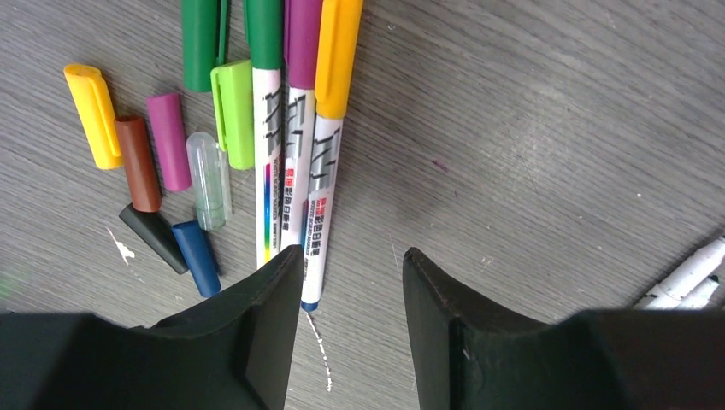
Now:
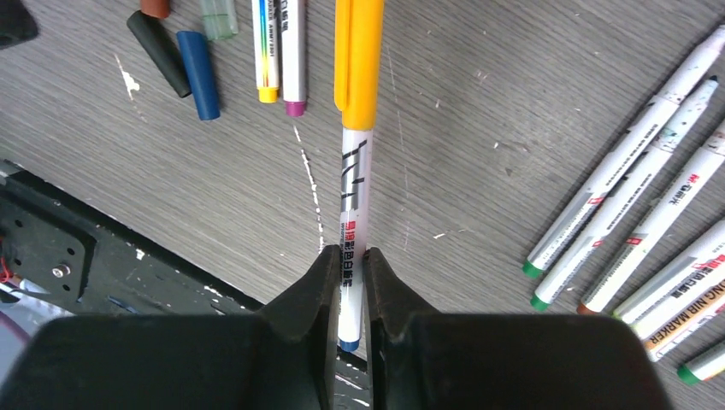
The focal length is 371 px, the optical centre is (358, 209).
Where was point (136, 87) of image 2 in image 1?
[131, 255]
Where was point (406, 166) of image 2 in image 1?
hidden
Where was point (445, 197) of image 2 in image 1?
hidden
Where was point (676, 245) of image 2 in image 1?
hidden
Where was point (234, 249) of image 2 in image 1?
hidden
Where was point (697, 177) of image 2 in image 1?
hidden
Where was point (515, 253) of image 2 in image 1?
hidden
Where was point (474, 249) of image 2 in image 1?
hidden
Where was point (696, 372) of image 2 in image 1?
out of view
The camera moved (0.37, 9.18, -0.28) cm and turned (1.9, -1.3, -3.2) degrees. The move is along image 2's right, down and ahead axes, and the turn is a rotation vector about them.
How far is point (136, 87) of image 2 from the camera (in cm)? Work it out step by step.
Match in image 1: (131, 255)
Lens distortion: small
With the camera's turn undone = (131, 255) rotated by (-1.9, 1.3, 3.2) degrees = (139, 254)
Disparity in y = 254 - 87 = 167 px
Pixels from centre = 254 - 209 = 45 px
Depth = (focal length · move down - pixels from centre · move ahead) / disparity = (371 · 9.18 - 45 · (-0.28)) / 167 = (3405.78 - (-12.6)) / 167 = 3418.38 / 167 = 20.5 cm
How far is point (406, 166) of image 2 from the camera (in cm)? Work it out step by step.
Match in image 1: hidden, so can't triangulate
Depth ≈ 19.2 cm
